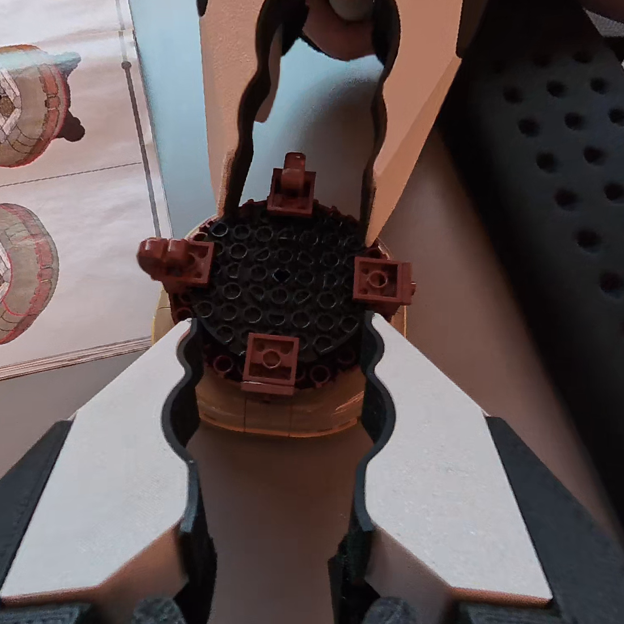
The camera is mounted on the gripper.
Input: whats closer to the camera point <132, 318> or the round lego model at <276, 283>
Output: Of point <132, 318> and the round lego model at <276, 283>, the one in front from the camera's view is the round lego model at <276, 283>.
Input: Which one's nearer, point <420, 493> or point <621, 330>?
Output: Comparing point <420, 493> and point <621, 330>, the smaller distance from the camera belongs to point <420, 493>.
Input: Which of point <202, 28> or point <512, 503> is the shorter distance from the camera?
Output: Looking at point <202, 28> and point <512, 503>, what sits nearer the lens is point <512, 503>.
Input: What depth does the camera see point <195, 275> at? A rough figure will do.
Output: From the lens, point <195, 275> is about 153mm away.
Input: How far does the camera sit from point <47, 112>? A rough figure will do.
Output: The distance from the camera to point <47, 112> is 237mm.
